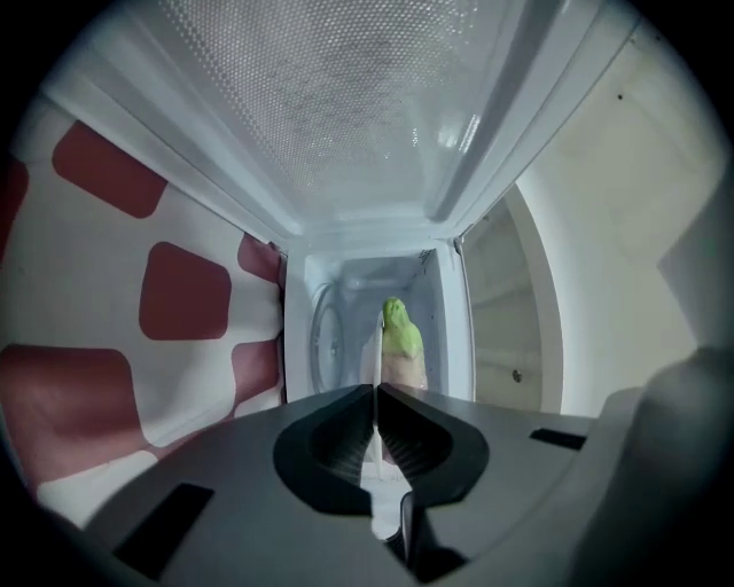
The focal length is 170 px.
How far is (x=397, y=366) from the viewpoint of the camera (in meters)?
0.12

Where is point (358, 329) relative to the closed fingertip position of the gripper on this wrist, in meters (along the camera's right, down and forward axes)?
(-0.038, 0.040, 0.357)

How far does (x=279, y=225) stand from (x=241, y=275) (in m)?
0.07

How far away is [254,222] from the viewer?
0.469ft

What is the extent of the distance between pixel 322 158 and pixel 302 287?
0.506ft

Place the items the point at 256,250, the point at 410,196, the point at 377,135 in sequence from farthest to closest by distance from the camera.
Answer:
the point at 256,250 > the point at 410,196 > the point at 377,135

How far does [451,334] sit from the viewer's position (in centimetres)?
19.4

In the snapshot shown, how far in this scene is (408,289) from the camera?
0.44 m

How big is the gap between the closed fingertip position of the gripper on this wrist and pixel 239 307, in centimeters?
15.5

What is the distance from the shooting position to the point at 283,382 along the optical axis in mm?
213

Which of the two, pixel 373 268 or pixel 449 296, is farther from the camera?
pixel 373 268

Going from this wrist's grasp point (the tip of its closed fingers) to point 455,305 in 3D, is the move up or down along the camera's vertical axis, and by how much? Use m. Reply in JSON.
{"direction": "up", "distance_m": 0.041}

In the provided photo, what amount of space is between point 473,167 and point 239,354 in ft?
0.84

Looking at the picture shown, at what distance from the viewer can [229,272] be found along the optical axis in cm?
14.3

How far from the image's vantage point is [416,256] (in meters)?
0.24

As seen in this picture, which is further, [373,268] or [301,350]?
[373,268]

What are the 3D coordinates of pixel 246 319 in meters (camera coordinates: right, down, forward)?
(-0.133, 0.025, 0.163)

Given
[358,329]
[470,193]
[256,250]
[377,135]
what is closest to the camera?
[377,135]

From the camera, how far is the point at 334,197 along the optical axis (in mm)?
144

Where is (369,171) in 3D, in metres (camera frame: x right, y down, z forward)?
(0.000, -0.096, 0.116)

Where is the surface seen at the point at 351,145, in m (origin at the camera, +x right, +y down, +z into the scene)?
(-0.012, -0.099, 0.092)

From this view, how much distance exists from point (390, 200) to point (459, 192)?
0.06 metres

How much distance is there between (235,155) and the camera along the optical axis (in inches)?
3.04

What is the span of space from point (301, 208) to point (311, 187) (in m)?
0.03

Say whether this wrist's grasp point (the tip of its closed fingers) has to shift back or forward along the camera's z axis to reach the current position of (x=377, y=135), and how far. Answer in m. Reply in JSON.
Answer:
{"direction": "back", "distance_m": 0.024}

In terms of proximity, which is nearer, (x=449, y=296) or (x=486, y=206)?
(x=486, y=206)

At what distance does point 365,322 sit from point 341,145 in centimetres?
41.4
